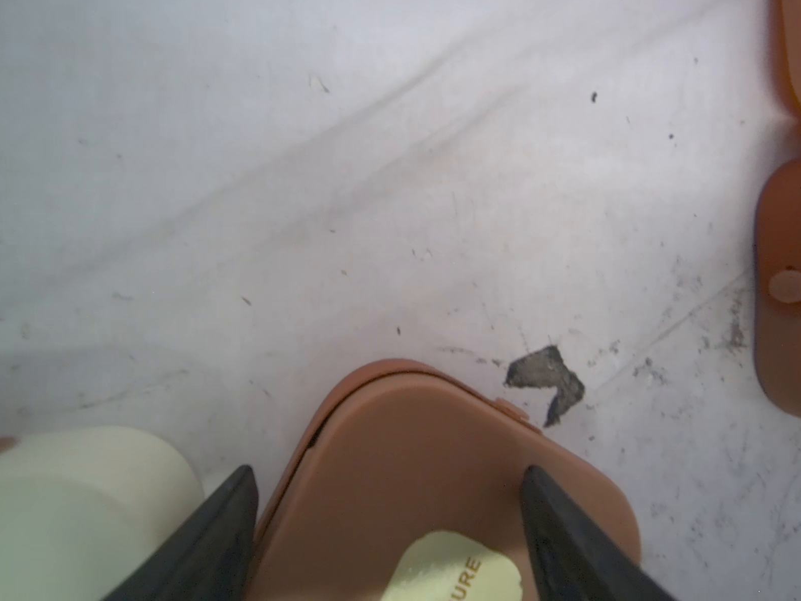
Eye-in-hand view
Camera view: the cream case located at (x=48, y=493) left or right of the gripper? left
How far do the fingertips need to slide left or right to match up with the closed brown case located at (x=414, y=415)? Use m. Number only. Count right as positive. 0.005
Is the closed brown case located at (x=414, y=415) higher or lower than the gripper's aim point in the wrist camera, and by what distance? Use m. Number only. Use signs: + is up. 0.021
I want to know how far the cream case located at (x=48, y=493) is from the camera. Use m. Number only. 0.075
